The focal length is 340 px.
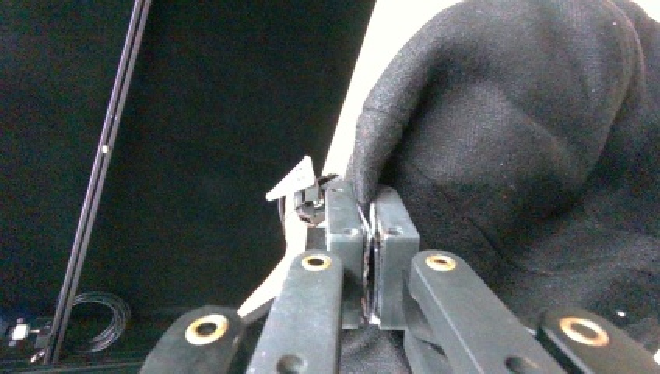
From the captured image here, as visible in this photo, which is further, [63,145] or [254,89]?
[254,89]

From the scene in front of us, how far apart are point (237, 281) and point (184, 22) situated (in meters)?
1.028

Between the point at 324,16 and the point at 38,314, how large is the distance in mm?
1492

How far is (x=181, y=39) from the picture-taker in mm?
1132

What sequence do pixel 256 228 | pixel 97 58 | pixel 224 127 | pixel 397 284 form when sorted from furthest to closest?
pixel 256 228 → pixel 224 127 → pixel 97 58 → pixel 397 284

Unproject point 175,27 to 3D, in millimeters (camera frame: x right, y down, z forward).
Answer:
(-511, -528, 1114)

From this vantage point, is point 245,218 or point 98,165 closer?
point 98,165

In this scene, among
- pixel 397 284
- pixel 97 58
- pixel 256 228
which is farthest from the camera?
pixel 256 228

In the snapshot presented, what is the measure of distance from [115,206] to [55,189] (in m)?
0.177

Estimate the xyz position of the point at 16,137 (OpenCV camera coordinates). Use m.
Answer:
(-0.934, -0.145, 1.003)

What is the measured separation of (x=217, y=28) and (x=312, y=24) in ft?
1.192

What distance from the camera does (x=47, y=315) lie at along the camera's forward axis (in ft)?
3.837

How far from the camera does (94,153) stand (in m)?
1.096

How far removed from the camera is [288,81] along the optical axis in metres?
1.328

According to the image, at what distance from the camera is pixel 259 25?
1231 millimetres

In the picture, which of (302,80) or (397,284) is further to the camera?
(302,80)

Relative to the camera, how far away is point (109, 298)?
125.5 centimetres

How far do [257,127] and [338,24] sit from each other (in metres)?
0.532

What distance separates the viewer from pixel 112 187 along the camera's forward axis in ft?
3.794

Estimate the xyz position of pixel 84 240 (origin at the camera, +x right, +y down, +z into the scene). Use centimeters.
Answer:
(-82.3, 18.2, 112.9)

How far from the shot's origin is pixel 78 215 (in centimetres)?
112.4

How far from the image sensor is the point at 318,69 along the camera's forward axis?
137.0 cm

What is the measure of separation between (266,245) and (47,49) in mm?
998
